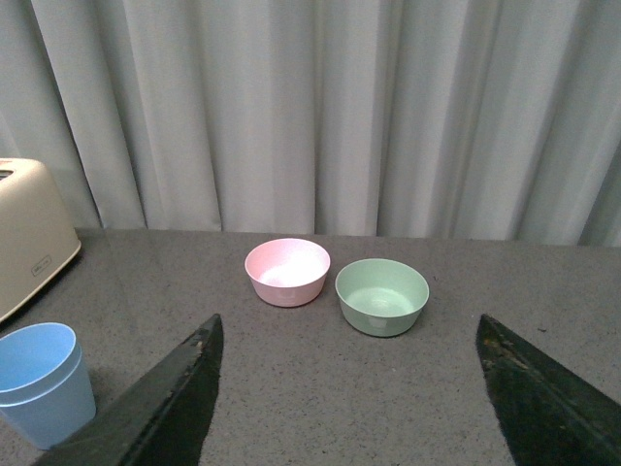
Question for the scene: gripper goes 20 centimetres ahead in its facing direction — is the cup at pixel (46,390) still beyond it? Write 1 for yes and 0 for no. 0
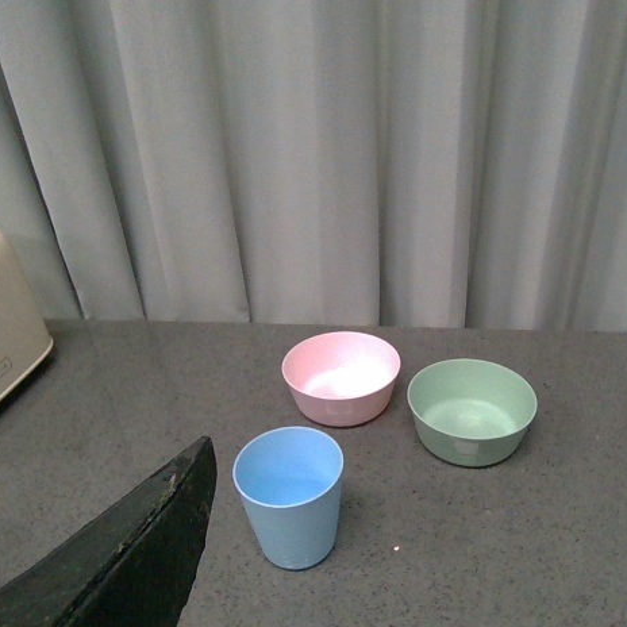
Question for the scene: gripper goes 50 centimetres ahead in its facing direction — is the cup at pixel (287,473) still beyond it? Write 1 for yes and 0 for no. 0
